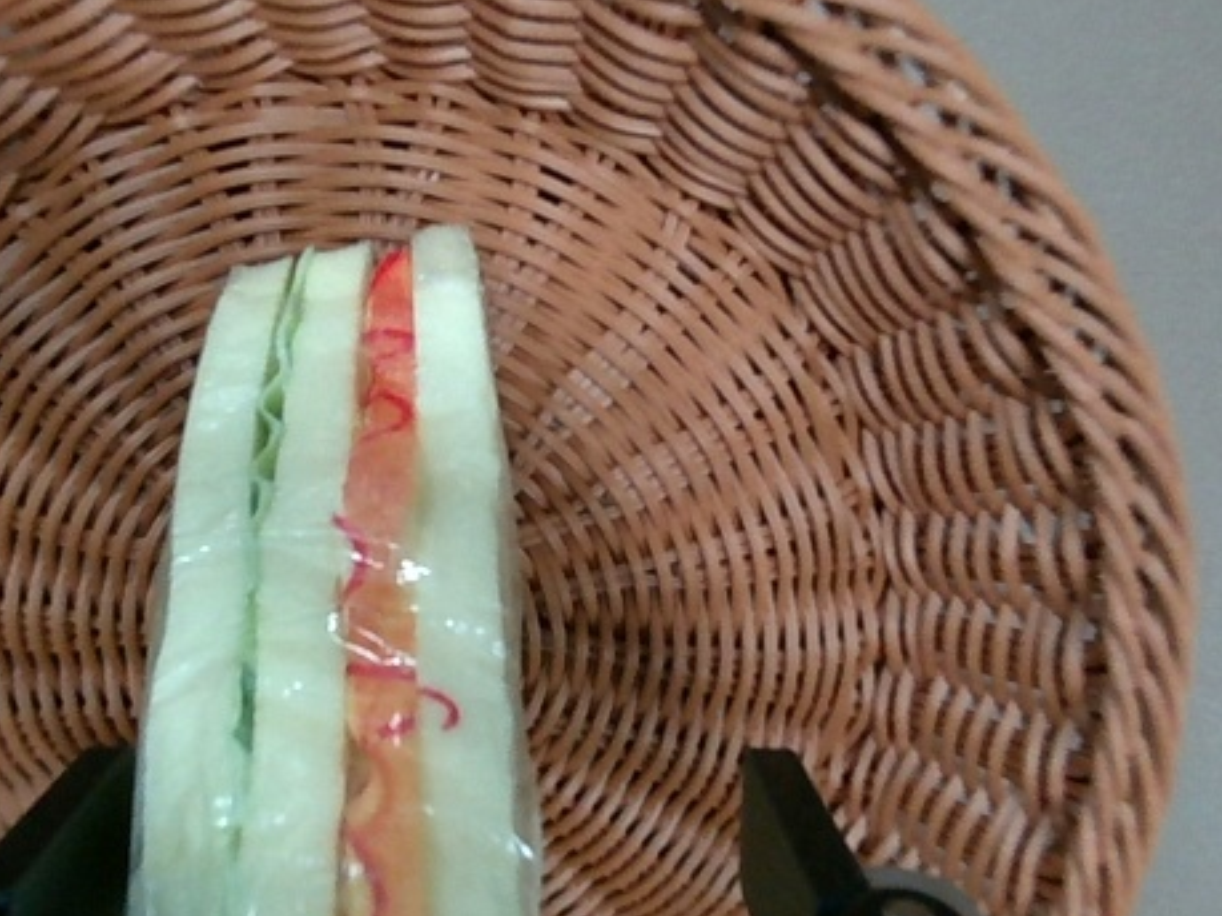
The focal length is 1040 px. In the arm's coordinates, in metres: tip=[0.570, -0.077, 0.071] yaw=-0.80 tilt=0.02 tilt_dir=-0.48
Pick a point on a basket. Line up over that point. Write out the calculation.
Basket: at (150, 41)
Spot straight below the gripper: (449, 765)
Gap right in the image ≈ -0.053 m
Gap up in the image ≈ 0.118 m
Image right, in the arm's axes = (cos(yaw), sin(yaw)) = (cos(-0.80), sin(-0.80)) = (0.697, -0.717)
Image up, in the arm's axes = (-sin(yaw), cos(yaw)) = (0.717, 0.697)
Move = gap right × image right + gap up × image up = -0.053 × (0.697, -0.717) + 0.118 × (0.717, 0.697) = (0.048, 0.120) m
Target = tip + move = (0.570, -0.077) + (0.048, 0.120) = (0.618, 0.043) m
Length of the move = √(0.048² + 0.120²) = 0.129 m
Lined up before the move (within 0.02 m)? 0.129 ≥ 0.02, so no
